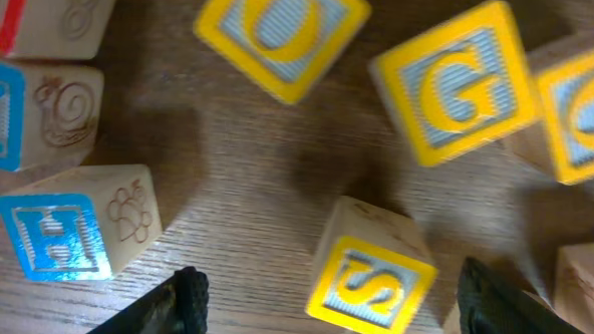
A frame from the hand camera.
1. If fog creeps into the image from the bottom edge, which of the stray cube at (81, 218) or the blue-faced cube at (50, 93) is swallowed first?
The stray cube
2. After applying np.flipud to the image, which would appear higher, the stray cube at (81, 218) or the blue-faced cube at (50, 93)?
The stray cube
